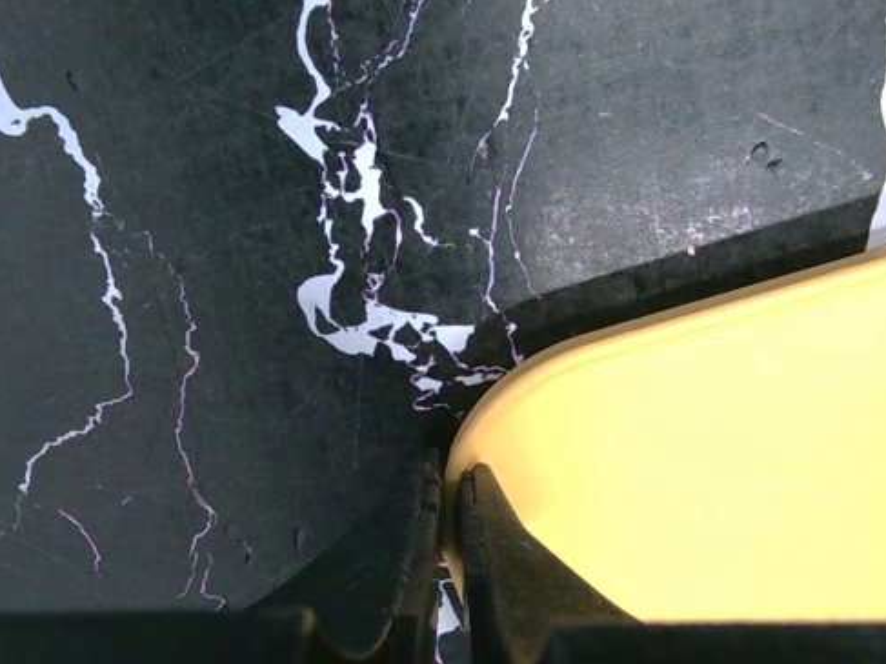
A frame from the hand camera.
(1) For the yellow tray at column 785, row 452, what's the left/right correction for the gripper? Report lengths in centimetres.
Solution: Compared with the fingertips, the yellow tray sits off to the side by 6.6 cm right.
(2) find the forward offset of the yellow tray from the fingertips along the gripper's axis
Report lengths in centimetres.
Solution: The forward distance from the fingertips along the gripper's axis to the yellow tray is 0.6 cm.
